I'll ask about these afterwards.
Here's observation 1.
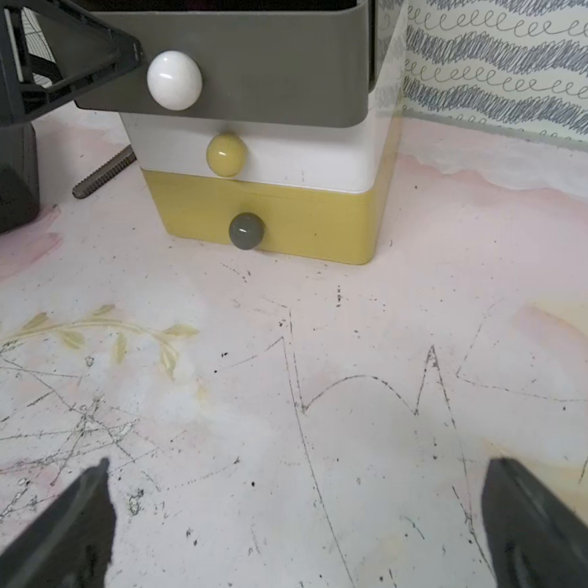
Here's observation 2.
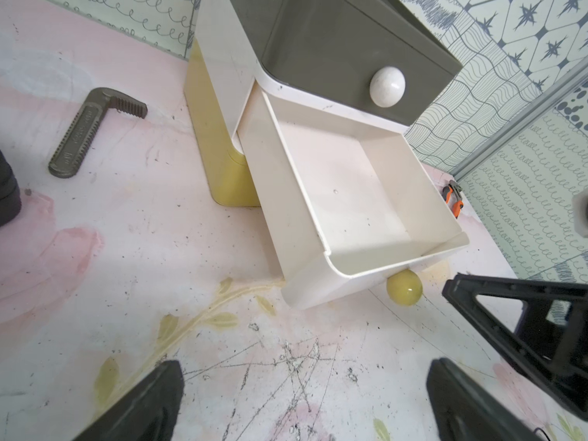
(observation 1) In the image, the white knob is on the left.
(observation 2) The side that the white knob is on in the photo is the right.
